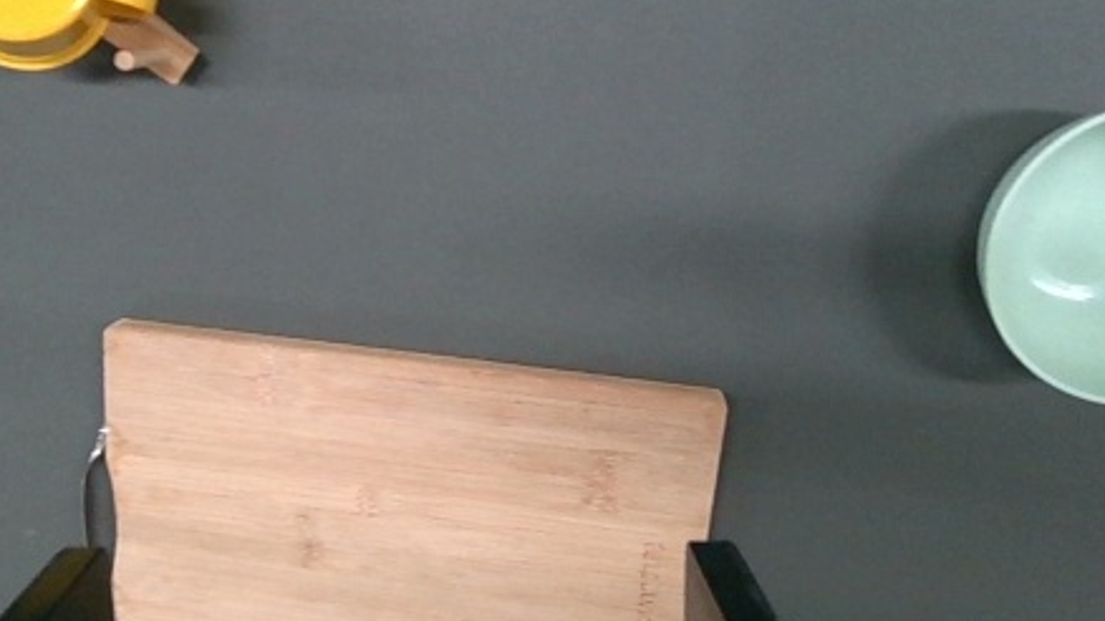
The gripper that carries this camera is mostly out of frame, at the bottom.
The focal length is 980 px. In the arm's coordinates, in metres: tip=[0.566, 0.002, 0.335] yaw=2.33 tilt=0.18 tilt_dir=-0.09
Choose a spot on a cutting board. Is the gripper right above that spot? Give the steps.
Cutting board: pixel (392, 549)
Where the gripper would land: (536, 220)
Offset right in the picture ≈ -0.079 m
Offset up in the picture ≈ -0.180 m
Picture right, in the arm's axes = (cos(yaw), sin(yaw)) = (cos(2.33), sin(2.33)) = (-0.688, 0.725)
Picture up, in the arm's axes = (-sin(yaw), cos(yaw)) = (-0.725, -0.688)
Move = offset right · picture right + offset up · picture up = -0.079 · (-0.688, 0.725) + (-0.180) · (-0.725, -0.688) = (0.185, 0.067) m
Target = tip + move = (0.566, 0.002) + (0.185, 0.067) = (0.751, 0.069) m
Length of the move = √(0.185² + 0.067²) = 0.197 m
Lined up (within 0.02 m)? 0.197 ≥ 0.02, so no
